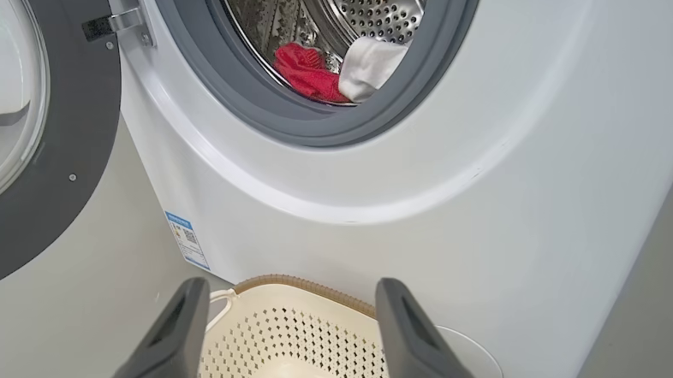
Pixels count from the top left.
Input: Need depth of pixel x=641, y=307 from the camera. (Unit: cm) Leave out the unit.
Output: 63.1
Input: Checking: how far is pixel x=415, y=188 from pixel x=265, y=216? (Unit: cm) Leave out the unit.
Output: 20.7
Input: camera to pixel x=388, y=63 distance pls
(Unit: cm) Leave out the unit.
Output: 44.7
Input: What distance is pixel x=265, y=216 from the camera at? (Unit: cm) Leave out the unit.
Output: 52.7
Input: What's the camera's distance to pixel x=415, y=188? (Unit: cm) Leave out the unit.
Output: 40.0
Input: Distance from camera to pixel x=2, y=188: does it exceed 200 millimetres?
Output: yes
